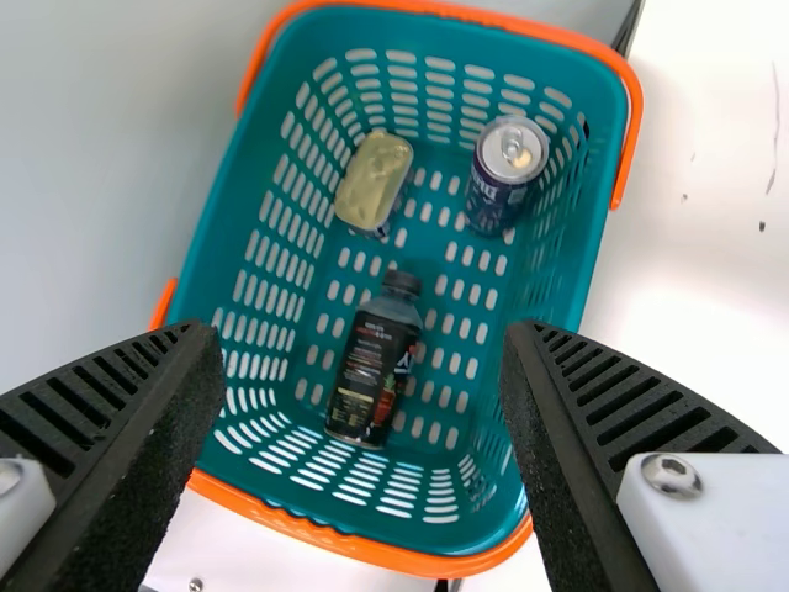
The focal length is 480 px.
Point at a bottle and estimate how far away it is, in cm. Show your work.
Pixel: (372, 360)
Edge pixels: (351, 442), (404, 272)
Size in pixels = √((404 − 351)² + (442 − 272)²) = 178 px
Physical size ≈ 16.2 cm
Distance from the camera = focal length × physical size ÷ size in pixels = 480 × 16.2 ÷ 178 = 43.7 cm
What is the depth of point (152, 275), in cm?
43.3
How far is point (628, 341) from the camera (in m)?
0.349
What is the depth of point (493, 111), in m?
0.437
